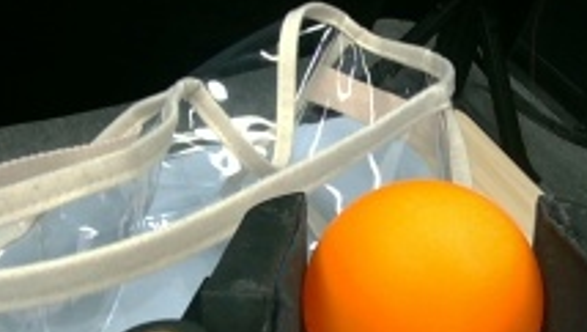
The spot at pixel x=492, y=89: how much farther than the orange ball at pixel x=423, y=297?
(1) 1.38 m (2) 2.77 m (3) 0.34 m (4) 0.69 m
1
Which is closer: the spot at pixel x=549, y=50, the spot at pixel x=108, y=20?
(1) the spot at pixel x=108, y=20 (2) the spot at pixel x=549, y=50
1
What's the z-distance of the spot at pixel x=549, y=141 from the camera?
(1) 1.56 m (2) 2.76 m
1
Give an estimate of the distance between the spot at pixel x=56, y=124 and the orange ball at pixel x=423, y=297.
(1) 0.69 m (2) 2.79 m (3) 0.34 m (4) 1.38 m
4
